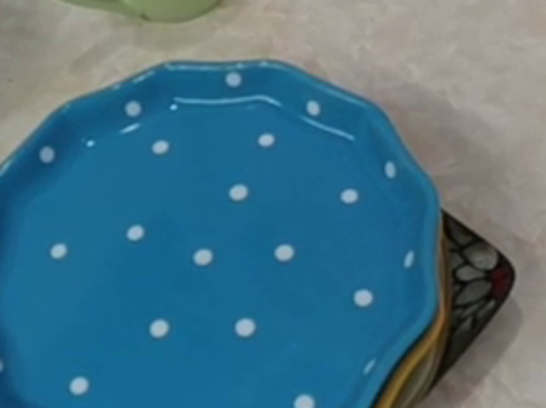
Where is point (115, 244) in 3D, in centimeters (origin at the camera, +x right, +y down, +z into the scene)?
(-6.5, 1.7, 40.5)

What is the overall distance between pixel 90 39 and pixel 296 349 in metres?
0.280

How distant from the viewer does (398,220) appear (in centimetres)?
38.8

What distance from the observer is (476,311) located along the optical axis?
0.386 metres

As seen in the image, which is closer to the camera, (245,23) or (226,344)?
(226,344)

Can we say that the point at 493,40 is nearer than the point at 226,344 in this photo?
No

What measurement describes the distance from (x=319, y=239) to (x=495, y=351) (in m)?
0.090

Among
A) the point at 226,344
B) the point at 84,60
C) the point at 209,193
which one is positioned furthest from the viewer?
the point at 84,60

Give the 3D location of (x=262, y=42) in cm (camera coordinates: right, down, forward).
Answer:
(-0.6, -8.9, 53.8)

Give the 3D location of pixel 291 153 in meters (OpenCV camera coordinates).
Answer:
(0.008, -0.022, 0.417)

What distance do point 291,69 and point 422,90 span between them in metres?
0.097

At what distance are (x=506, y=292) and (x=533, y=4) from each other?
20.1 cm

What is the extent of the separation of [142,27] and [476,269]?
0.871ft

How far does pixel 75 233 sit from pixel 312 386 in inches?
4.90

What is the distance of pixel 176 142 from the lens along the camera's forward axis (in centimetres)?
43.1

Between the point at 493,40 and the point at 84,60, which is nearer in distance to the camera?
the point at 493,40

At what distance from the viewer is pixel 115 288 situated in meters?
0.393

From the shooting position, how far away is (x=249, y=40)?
1.776ft

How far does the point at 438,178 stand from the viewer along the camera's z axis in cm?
46.1

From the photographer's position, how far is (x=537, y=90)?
48.0 cm

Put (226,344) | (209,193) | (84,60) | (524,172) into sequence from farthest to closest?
(84,60) > (524,172) > (209,193) > (226,344)

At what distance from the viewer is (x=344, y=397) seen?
1.143 feet

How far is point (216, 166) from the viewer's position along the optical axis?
1.375 ft
